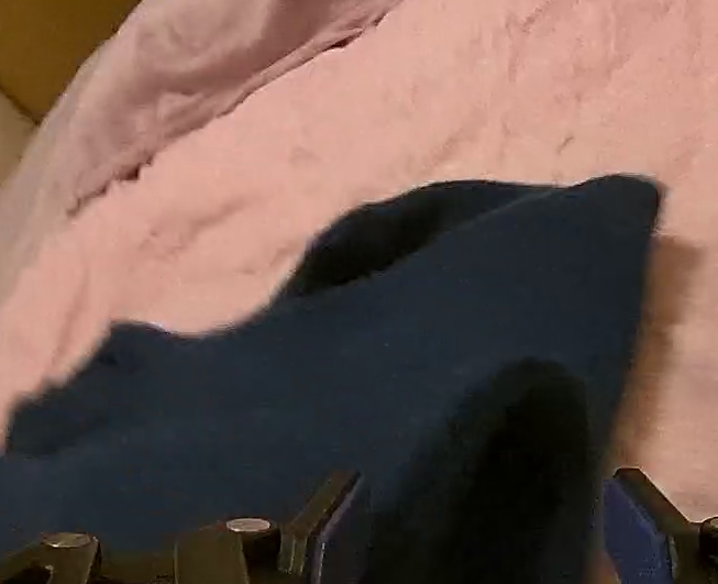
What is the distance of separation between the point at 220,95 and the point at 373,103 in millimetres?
245

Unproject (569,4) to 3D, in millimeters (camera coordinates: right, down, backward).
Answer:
(128, -181, -479)

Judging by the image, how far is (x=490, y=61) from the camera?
50.0cm

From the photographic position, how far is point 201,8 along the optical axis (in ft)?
2.559

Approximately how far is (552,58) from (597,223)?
23.7 cm

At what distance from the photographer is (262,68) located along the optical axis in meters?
0.743

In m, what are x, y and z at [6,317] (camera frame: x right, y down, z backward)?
(-0.414, 0.029, -0.894)

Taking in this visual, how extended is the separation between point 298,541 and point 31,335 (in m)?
0.773

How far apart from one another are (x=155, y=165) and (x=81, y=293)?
15.7cm

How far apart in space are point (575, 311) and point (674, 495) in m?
0.061

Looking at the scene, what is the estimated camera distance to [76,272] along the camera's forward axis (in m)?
0.804

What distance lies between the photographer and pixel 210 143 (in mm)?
757

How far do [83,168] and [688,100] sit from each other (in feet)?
2.319

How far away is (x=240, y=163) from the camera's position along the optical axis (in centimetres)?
68.3

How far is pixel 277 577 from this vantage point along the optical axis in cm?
9.2

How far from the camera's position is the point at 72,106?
4.017ft

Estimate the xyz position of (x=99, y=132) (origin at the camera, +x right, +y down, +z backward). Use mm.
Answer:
(-289, -173, -860)

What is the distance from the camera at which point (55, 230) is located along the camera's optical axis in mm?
928
